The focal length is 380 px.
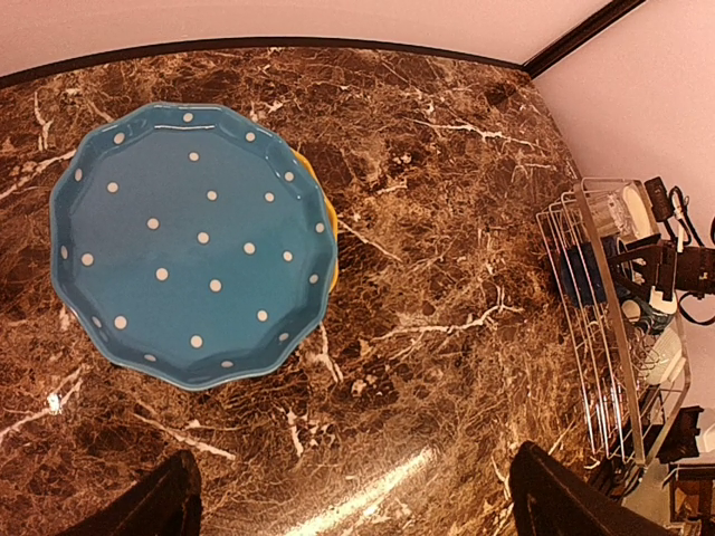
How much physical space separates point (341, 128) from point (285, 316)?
9.03 inches

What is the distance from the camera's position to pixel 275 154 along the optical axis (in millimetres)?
280

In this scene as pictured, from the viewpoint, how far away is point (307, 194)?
0.941 ft

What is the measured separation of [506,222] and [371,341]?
26.6 centimetres

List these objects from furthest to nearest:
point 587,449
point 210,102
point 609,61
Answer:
point 609,61 > point 587,449 > point 210,102

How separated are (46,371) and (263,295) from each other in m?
0.18

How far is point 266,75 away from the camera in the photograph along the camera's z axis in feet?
1.20

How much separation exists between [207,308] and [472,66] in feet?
1.88

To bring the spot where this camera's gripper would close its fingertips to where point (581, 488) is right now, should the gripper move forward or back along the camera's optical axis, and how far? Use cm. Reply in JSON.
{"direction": "back", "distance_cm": 3.0}

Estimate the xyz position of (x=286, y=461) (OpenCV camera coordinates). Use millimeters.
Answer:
(-50, 156, 282)

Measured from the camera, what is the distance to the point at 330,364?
0.32 meters

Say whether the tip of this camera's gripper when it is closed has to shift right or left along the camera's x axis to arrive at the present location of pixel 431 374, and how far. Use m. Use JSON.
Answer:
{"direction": "right", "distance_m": 0.081}

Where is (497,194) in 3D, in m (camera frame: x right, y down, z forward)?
(0.202, -0.101, 0.486)

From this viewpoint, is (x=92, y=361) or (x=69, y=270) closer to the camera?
(x=69, y=270)

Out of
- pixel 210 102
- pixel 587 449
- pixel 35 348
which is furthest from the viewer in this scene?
pixel 587 449

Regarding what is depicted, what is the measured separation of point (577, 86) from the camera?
2.124 feet

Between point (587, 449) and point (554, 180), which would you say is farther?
point (554, 180)

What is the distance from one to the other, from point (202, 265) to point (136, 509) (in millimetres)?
188

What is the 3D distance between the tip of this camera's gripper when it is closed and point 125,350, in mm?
157

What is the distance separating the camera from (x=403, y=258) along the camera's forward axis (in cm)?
38.5

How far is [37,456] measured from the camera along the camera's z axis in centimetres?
19.4

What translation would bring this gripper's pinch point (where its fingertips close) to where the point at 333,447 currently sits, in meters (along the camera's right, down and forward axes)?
(-0.015, 0.097, 0.210)

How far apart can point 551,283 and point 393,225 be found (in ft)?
0.90

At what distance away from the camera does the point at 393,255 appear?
14.98 inches

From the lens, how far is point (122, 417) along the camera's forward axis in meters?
0.23

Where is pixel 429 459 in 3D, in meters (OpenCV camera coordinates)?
(0.080, 0.187, 0.340)

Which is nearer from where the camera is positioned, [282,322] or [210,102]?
[282,322]
